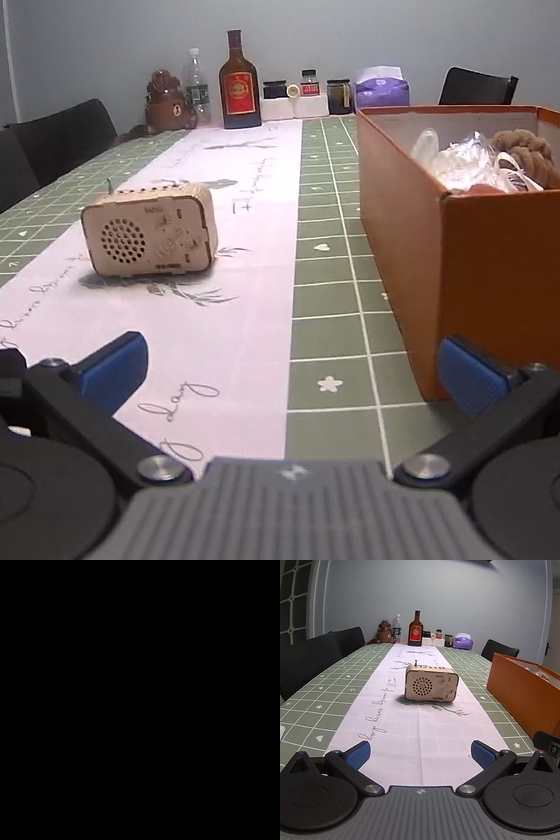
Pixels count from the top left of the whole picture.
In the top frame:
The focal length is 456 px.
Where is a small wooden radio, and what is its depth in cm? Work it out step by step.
Pixel: (151, 237)
Opposite edges: (145, 184), (153, 275)
Size in pixels = sqrt((153 - 145)^2 + (275 - 184)^2) = 91 px
True size ≈ 8.0 cm
Depth = focal length * true size / size in pixels = 456 * 8.0 / 91 = 40.1 cm
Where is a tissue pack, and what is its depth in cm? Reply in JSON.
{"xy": [381, 89], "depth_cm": 117.2}
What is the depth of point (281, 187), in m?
0.620
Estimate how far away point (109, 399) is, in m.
0.105
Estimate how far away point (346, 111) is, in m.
1.217
